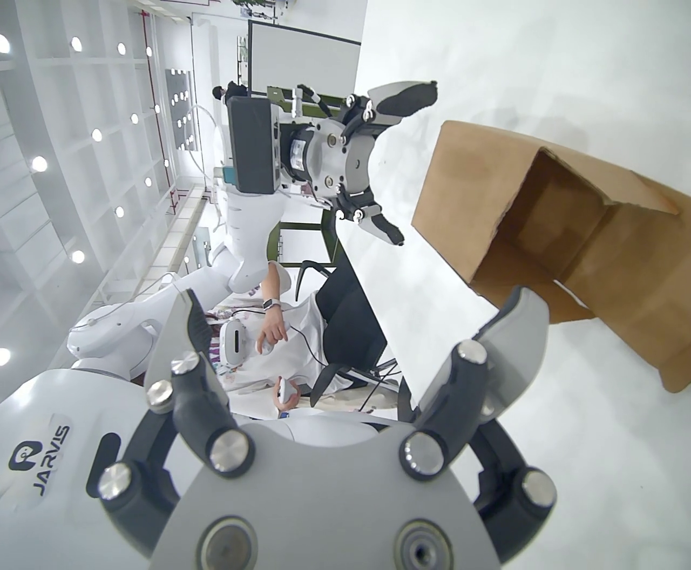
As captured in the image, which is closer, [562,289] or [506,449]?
[506,449]

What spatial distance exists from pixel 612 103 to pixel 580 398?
0.188m

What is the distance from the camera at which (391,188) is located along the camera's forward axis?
0.411m

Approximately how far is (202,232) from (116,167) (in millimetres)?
1932

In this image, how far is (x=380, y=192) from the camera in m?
0.449

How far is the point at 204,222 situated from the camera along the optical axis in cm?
585.5

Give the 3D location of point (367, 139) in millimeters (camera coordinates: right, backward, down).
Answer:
(25, -244, -124)

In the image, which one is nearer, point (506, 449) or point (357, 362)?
point (506, 449)

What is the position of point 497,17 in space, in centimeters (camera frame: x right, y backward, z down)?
(13.5, -20.3, -21.8)

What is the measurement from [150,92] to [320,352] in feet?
23.545

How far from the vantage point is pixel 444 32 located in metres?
0.266

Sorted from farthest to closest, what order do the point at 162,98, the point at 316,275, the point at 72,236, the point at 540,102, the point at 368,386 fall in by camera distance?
the point at 162,98
the point at 72,236
the point at 316,275
the point at 368,386
the point at 540,102

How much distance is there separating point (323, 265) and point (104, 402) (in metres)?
0.838

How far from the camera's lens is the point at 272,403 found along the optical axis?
0.832 m

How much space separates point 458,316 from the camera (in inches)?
11.05

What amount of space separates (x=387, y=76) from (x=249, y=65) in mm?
1259

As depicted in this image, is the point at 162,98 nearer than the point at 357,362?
No

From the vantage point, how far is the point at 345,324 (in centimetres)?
81.2

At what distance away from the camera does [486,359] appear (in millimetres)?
71

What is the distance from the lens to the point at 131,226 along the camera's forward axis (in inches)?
202.29

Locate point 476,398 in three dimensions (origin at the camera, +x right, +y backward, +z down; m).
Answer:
(0.034, -0.063, 0.033)

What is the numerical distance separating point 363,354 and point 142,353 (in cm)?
57.6

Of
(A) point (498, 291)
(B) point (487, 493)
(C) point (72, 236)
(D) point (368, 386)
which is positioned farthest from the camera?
(C) point (72, 236)
